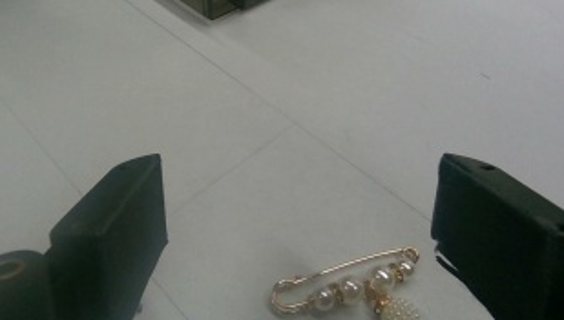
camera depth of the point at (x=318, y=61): 219 mm
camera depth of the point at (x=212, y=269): 141 mm
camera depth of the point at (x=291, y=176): 169 mm
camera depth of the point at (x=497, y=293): 79 mm
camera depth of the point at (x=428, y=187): 174 mm
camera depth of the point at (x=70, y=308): 65 mm
